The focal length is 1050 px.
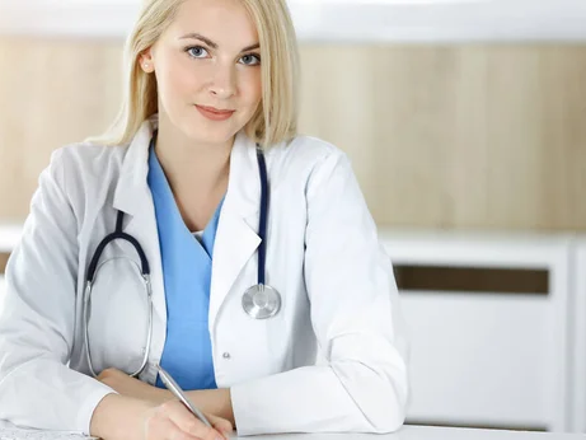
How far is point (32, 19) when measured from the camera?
10.8 ft

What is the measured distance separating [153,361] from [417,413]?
4.87 ft

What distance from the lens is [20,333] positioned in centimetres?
146

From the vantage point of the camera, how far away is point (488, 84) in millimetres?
3161

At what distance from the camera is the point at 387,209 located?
326 centimetres

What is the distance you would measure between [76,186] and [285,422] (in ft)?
1.78

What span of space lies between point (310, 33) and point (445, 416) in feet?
3.91

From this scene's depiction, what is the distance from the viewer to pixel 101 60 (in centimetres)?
337

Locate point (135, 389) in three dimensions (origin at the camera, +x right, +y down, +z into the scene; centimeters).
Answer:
(-22, 24, 146)

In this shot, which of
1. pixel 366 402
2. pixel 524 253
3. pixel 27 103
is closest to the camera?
pixel 366 402

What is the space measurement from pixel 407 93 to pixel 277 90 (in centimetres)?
169

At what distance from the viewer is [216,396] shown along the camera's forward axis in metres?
1.41

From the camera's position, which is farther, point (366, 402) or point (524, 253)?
point (524, 253)

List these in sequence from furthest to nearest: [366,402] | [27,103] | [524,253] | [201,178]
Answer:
1. [27,103]
2. [524,253]
3. [201,178]
4. [366,402]

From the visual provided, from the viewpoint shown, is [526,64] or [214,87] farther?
[526,64]

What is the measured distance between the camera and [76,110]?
3.39m

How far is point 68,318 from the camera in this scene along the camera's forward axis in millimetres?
1554

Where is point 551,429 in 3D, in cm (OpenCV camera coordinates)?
(70, 56, 283)

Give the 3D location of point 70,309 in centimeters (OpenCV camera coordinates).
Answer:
(-33, 13, 156)

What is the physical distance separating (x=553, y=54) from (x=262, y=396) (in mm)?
2074

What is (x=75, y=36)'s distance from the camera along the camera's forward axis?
3292mm

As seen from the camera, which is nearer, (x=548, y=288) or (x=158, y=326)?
(x=158, y=326)

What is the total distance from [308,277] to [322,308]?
77 millimetres
